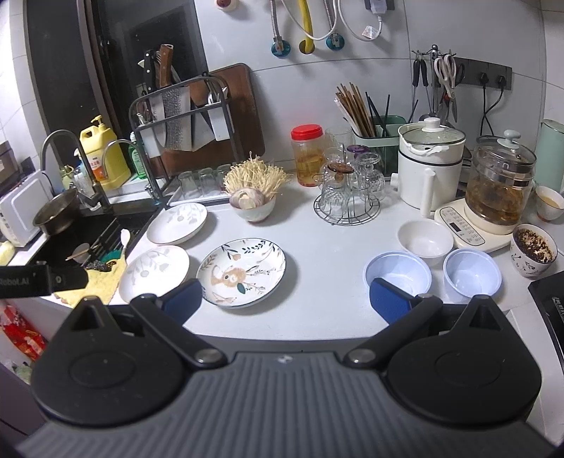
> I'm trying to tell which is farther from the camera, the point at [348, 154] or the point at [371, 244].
point at [348, 154]
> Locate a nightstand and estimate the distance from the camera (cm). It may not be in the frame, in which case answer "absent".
absent
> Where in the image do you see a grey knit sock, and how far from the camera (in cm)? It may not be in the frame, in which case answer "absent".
absent
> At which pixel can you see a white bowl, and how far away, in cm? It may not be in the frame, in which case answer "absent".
[425, 242], 50.6 centimetres
